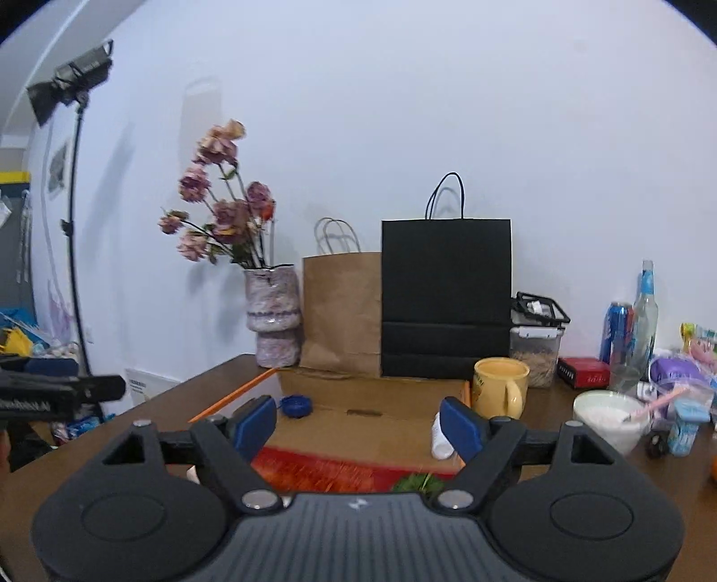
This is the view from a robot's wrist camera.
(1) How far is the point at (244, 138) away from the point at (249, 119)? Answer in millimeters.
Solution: ~61 mm
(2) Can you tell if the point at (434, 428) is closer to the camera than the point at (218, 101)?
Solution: Yes
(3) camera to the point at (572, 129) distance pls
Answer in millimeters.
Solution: ~527 mm
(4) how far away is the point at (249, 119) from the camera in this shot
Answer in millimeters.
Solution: ~778 mm
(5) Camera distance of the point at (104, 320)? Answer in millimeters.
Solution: ~1221 mm
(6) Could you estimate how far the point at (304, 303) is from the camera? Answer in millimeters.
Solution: ~795 mm
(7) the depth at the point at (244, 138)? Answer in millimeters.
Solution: ~795 mm
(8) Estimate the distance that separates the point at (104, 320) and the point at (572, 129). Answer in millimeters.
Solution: ~1844 mm
